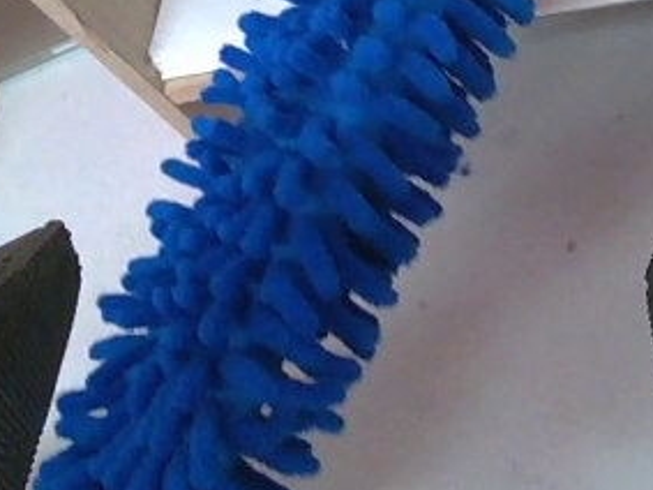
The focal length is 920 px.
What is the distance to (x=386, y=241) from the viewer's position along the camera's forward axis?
240 mm

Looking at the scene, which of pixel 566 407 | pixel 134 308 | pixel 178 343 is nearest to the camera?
pixel 178 343

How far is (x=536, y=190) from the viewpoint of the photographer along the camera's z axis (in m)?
0.450

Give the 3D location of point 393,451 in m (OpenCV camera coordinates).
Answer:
(0.031, 0.094, 0.429)

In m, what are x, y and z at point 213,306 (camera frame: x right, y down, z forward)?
(-0.028, 0.015, 0.235)

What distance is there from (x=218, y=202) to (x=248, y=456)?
0.226 feet

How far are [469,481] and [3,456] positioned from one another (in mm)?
310

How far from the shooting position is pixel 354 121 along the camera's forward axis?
0.796ft

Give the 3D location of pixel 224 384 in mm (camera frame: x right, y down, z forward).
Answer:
(-25, 35, 237)

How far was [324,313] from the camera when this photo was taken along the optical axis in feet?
0.782

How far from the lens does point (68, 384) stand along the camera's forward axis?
0.529 metres

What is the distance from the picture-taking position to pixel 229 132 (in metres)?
0.269

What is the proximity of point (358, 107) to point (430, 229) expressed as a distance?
230mm

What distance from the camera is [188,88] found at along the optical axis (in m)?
0.409

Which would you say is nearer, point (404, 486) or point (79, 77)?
point (404, 486)

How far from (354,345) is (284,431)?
1.08 inches

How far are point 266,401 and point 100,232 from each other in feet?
1.188

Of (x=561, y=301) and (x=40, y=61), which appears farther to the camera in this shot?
(x=40, y=61)

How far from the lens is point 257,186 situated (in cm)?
24.9

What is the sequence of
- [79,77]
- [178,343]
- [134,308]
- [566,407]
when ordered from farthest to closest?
[79,77]
[566,407]
[134,308]
[178,343]

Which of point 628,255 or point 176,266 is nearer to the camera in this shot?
point 176,266

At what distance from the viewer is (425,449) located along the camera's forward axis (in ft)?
1.388

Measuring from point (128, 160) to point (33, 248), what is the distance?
459 millimetres
